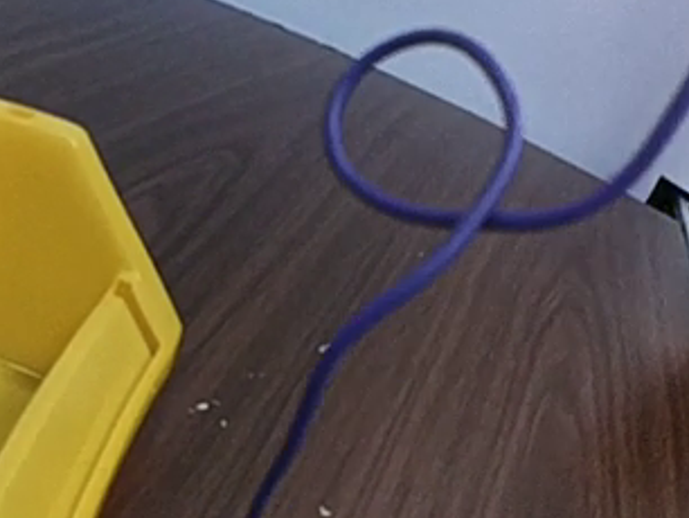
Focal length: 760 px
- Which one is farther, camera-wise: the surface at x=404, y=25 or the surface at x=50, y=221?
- Probably the surface at x=404, y=25.
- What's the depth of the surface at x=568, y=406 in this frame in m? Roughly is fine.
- Somewhere near 0.30 m.
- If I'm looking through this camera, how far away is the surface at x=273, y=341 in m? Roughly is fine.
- Roughly 0.26 m.
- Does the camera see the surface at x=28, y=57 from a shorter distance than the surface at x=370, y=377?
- Nope
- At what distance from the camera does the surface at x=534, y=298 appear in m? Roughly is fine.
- Its depth is about 0.36 m.
